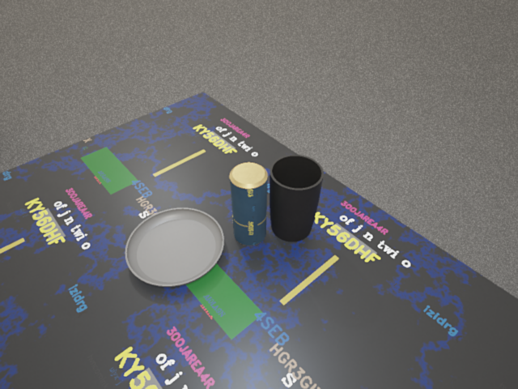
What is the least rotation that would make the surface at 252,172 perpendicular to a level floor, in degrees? 90
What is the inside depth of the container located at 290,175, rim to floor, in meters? 0.12
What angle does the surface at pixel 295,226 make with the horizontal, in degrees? 87
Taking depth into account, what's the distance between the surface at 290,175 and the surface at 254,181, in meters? 0.10
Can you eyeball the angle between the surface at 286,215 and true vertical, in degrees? 2
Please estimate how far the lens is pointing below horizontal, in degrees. 45
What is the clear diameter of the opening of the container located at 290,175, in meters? 0.07
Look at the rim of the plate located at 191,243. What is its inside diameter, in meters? 0.15
